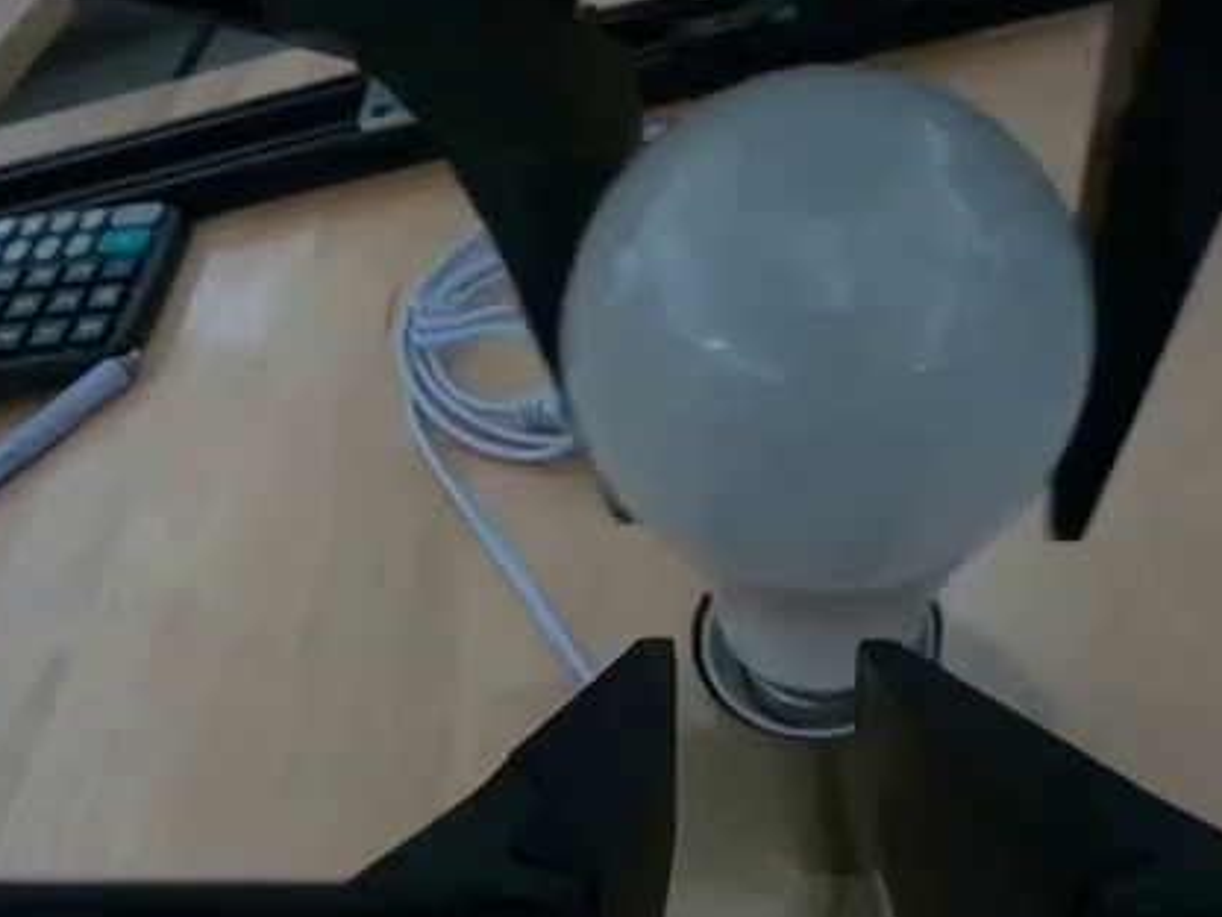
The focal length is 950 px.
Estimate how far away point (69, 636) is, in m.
0.297
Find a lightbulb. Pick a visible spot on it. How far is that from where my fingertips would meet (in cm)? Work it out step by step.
Where the fingertips would meet: at (762, 679), depth: about 11.0 cm
Lightbulb: at (826, 304), depth: about 8.6 cm
Forward = object depth - fingertip depth = 8.6 - 11.0 = -2.4 cm
Right of the fingertips: about 0.4 cm
Down from the fingertips: about -3.8 cm
Straight-line distance = sqrt(forward^2 + right^2 + down^2) = sqrt((-2.4)^2 + 0.4^2 + (-3.8)^2) = 4.5 cm
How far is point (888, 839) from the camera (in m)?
0.091
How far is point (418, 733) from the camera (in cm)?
24.8
